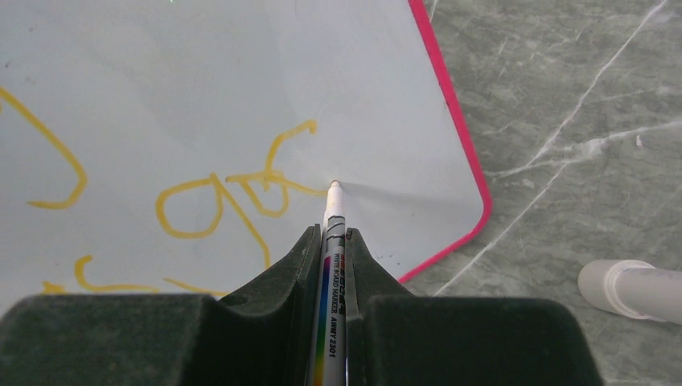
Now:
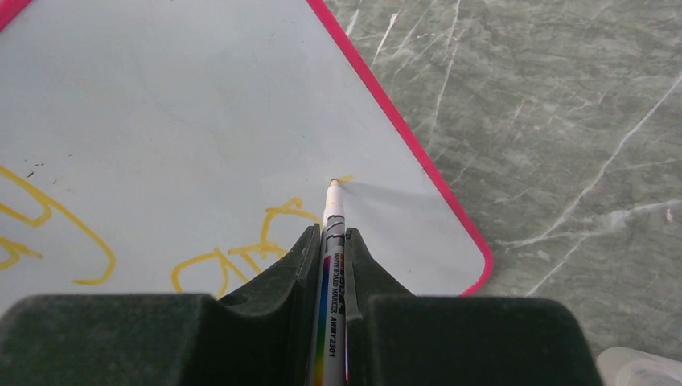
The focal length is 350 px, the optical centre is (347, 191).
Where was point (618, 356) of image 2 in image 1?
[601, 264]
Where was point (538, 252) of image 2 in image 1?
[523, 180]
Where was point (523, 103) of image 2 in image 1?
[506, 40]
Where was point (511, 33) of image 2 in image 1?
out of view
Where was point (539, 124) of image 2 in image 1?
[522, 60]
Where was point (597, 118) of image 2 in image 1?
[575, 54]
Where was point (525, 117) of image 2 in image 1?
[509, 54]
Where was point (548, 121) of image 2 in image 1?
[530, 57]
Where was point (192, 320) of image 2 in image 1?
on the gripper
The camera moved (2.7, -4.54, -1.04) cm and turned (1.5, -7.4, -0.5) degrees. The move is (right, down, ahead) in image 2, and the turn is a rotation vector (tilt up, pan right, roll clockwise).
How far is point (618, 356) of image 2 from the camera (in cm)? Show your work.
Match in image 1: (601, 264)
Lens distortion: small
Corrected for the turn = (601, 264) rotated by (-1.5, 7.4, 0.5) degrees = (679, 285)
Shift in y = 285 - 356 = -71 px
Pixels from centre = 285 - 191 = 94 px
Depth = (focal length * move down - pixels from centre * move ahead) / shift = (350 * (-4.54) - 94 * (-1.04)) / (-71) = (-1589 - (-97.76)) / (-71) = -1491.24 / (-71) = 21.0 cm
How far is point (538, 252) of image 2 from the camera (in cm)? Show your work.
Match in image 1: (523, 180)
Lens distortion: small
Corrected for the turn = (523, 180) rotated by (-1.5, 7.4, 0.5) degrees = (584, 191)
Shift in y = 191 - 252 = -61 px
Pixels from centre = 191 - 191 = 0 px
Depth = (focal length * move down - pixels from centre * move ahead) / shift = (350 * (-4.54) - 0 * (-1.04)) / (-61) = (-1589 - 0) / (-61) = -1589 / (-61) = 26.0 cm
